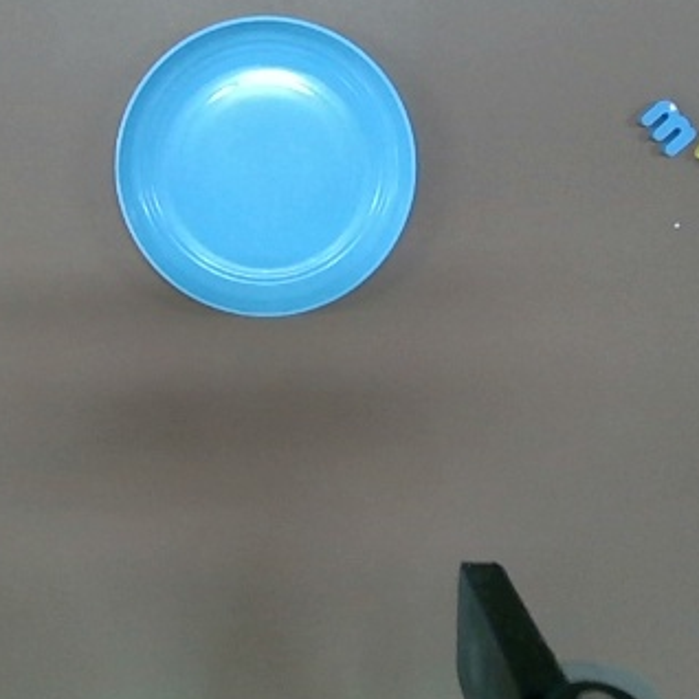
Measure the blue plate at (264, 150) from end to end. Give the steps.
Real size ≈ 19.8 cm
Opposite edges: (265, 16), (265, 315)
Apparent size = 315 − 16 = 299 px
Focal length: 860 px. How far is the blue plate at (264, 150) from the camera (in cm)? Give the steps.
Depth = focal length × real size ÷ apparent size = 860 × 19.8 ÷ 299 = 56.9 cm
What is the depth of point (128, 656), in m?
0.660
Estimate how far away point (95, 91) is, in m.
0.575
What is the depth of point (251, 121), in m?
0.574
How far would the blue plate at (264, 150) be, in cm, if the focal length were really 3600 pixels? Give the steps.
Depth = focal length × real size ÷ apparent size = 3600 × 19.8 ÷ 299 = 238.4 cm
